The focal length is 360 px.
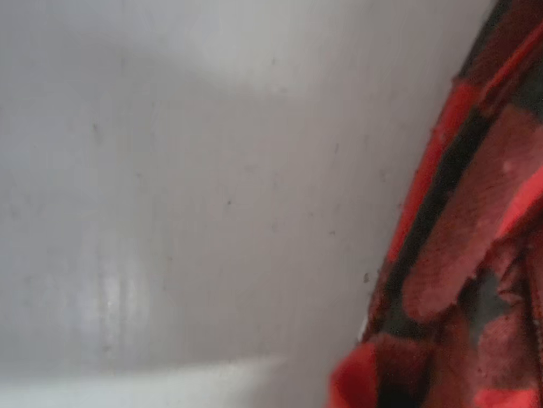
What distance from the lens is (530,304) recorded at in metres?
0.063

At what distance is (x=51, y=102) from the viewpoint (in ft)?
0.230

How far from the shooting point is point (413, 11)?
73mm

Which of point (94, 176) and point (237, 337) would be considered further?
point (237, 337)

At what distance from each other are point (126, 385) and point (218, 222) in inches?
1.78

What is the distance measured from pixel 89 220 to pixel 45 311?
0.021 metres

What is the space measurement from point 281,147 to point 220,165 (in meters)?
0.013

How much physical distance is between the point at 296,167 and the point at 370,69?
2.6cm

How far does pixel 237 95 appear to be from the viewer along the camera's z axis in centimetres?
7.4

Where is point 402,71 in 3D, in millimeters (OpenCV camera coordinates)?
(29, -28, 78)

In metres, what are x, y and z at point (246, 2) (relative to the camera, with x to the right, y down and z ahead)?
(-0.004, -0.033, 0.068)

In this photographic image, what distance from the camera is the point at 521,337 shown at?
0.213 ft

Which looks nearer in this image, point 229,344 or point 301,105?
point 301,105

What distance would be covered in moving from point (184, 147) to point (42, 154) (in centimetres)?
2.3

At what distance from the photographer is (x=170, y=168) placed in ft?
0.254

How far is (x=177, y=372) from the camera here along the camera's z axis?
0.320 ft

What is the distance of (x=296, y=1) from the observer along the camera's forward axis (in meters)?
0.069

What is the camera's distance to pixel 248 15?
0.069 m

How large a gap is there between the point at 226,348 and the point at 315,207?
0.140 feet

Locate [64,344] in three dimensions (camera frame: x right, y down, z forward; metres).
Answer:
(-0.043, 0.028, 0.087)

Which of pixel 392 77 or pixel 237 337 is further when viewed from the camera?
pixel 237 337
